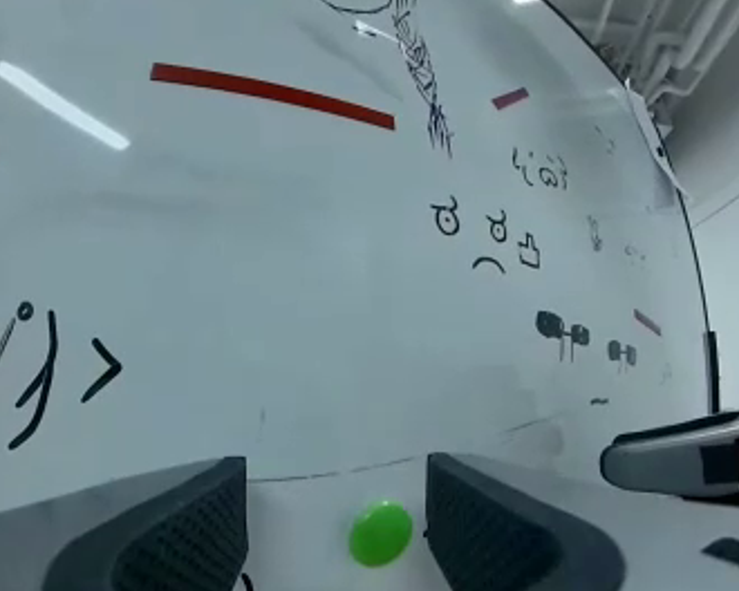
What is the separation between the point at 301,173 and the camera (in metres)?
0.145

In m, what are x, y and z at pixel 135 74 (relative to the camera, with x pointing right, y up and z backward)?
(-0.100, 0.097, -0.111)

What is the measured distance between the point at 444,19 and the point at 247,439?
34.4 centimetres

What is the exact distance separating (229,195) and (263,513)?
0.410 ft

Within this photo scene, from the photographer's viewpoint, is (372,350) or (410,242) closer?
(372,350)

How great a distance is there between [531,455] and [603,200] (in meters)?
0.297

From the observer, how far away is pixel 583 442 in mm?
227

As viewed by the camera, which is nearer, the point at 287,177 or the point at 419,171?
the point at 287,177

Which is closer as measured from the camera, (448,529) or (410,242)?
(448,529)

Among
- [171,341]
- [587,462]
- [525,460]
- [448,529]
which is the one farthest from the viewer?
[587,462]

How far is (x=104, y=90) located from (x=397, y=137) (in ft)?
0.485

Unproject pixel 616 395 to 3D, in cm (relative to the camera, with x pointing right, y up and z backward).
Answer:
(22.7, -9.0, -27.0)

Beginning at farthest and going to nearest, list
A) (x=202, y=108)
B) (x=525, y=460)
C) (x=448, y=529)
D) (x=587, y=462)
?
1. (x=587, y=462)
2. (x=525, y=460)
3. (x=202, y=108)
4. (x=448, y=529)

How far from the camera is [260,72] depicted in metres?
0.144

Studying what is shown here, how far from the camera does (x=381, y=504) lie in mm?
134

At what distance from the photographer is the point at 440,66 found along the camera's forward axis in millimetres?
222

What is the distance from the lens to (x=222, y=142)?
128mm

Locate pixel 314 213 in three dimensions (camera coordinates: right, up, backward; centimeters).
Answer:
(-2.4, 3.6, -14.5)

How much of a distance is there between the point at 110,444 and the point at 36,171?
0.339 ft

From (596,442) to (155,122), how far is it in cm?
35.5

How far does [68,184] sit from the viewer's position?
0.093 meters

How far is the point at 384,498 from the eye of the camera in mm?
136

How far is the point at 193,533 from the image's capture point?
6.0 cm
